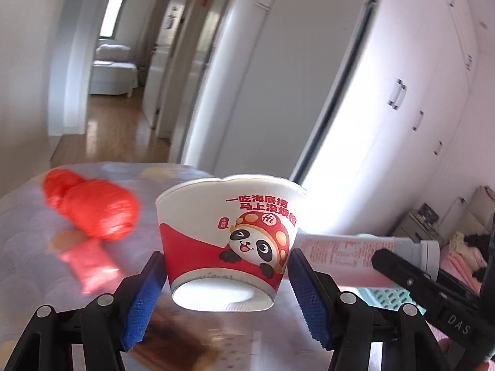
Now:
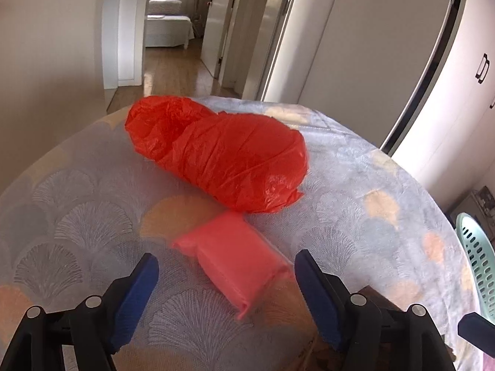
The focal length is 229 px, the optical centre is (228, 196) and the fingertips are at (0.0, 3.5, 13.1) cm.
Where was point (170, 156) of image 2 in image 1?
[62, 207]
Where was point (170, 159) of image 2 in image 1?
[63, 208]
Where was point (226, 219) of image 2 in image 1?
[89, 242]
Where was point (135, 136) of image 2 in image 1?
[46, 193]
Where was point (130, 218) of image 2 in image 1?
[43, 241]
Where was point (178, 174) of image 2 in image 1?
[66, 216]
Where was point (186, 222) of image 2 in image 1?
[71, 244]
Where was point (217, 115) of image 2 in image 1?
[86, 182]
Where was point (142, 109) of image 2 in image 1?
[50, 178]
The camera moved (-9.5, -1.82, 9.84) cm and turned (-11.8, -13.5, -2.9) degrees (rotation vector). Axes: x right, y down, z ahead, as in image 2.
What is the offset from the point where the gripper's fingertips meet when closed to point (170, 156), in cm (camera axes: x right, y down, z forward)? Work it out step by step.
In image 1: (62, 207)
Lens distortion: too large to triangulate
Estimated depth: about 13.6 cm
Right of the camera: about -3.6 cm
Down from the camera: about -2.5 cm
Offset = (right, down, depth) - fingertips = (-3.6, -2.5, 13.6) - (0.0, 3.5, 13.1) = (-3.6, -6.0, 0.5) cm
Would the fingertips close on that exact spot? no
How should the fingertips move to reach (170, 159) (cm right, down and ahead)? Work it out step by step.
In image 1: (63, 208)
Lens distortion: too large to triangulate
Estimated depth: about 13.6 cm
Right of the camera: about -3.6 cm
Down from the camera: about -2.3 cm
Offset = (right, down, depth) - fingertips = (-3.6, -2.3, 13.6) - (0.0, 3.5, 13.1) = (-3.6, -5.8, 0.5) cm
Would the fingertips close on that exact spot? no
